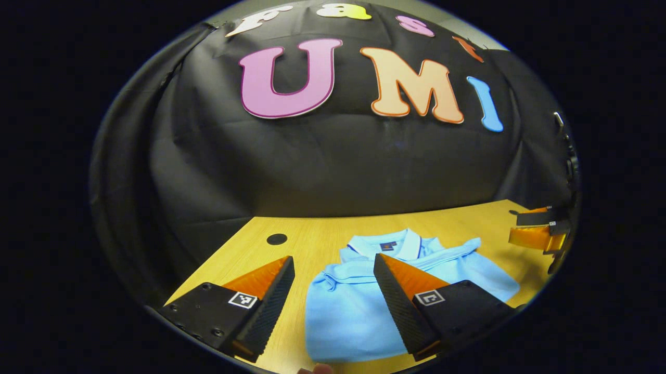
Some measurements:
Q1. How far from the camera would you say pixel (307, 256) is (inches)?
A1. 12.0 in

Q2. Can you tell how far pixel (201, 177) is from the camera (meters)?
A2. 0.418 m

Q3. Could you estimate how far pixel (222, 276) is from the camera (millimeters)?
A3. 223 mm

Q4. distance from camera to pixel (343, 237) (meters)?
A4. 0.381 m

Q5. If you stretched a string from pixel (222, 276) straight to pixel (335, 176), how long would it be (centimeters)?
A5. 38.3 cm

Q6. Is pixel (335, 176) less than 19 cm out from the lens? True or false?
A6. false

